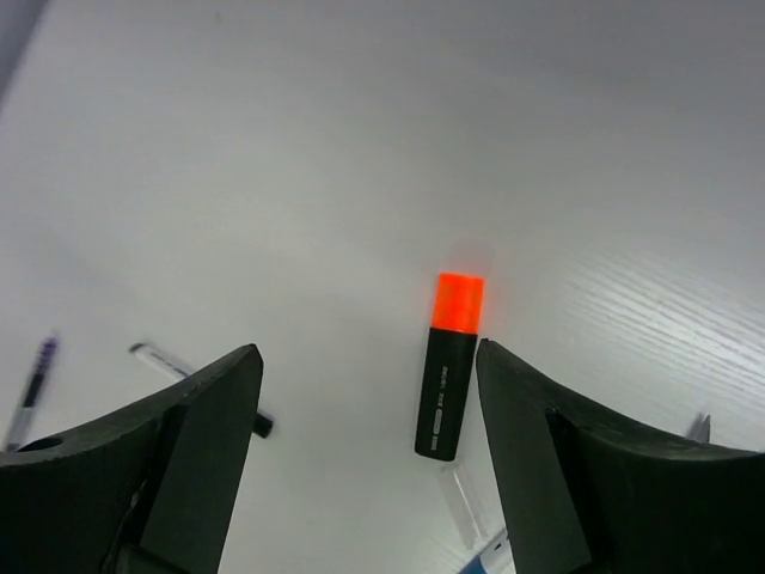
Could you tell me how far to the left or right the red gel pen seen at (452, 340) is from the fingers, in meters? About 0.043 meters right, I think.
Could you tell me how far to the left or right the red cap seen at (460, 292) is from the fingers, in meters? About 0.049 meters right, I think.
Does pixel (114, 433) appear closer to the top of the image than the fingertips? No.
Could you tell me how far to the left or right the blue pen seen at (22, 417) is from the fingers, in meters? About 0.284 meters left, I think.
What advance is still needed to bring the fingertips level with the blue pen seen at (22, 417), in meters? Estimated 0.082 meters.
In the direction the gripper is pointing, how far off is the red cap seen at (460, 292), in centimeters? Roughly 9.0 centimeters.
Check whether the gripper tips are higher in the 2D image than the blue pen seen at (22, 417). Yes.
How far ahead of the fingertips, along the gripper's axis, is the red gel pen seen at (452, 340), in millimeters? 67 millimeters from the fingertips.
